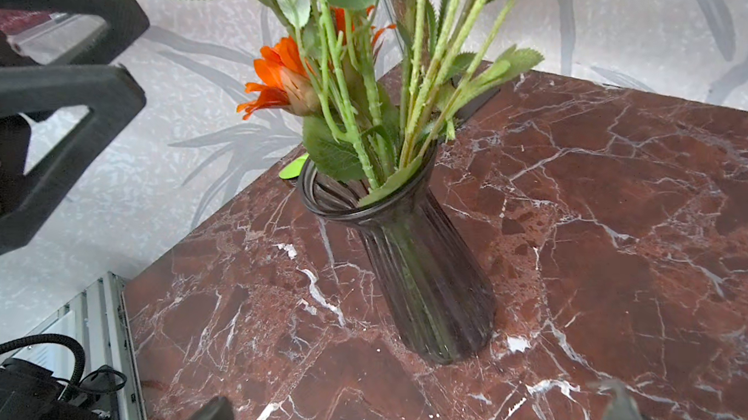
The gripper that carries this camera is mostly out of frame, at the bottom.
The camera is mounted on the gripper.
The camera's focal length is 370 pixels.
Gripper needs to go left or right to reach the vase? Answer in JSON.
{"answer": "right"}
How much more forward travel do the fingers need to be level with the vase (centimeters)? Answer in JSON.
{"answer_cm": 16.4}
